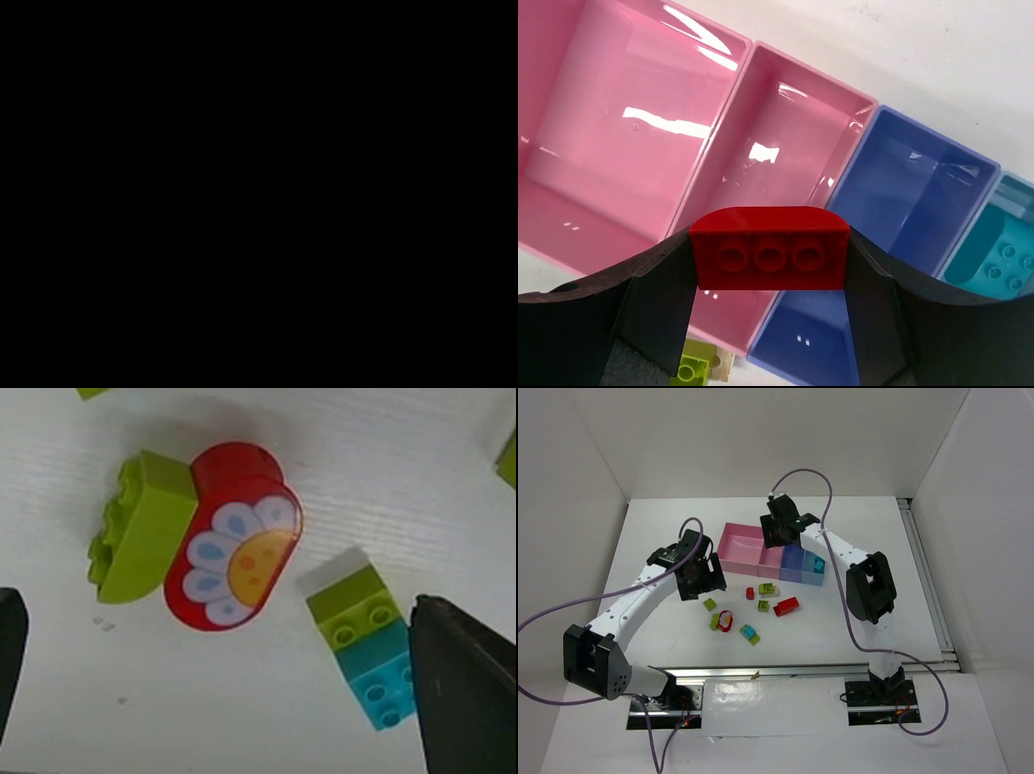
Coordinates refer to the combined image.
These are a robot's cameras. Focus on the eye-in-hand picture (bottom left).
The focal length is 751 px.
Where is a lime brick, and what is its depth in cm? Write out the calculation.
Position in the image: (139, 524)
Opposite edges: (114, 603), (169, 460)
Span in pixels = sqrt((169 - 114)**2 + (603 - 460)**2) = 153 px
True span ~ 5.4 cm
Depth = focal length * true span / span in pixels = 751 * 5.4 / 153 = 26.5 cm
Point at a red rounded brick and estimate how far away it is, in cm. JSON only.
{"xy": [231, 559], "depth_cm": 26.0}
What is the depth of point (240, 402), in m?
0.267
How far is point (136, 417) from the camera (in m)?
0.263
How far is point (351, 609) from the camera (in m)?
0.294
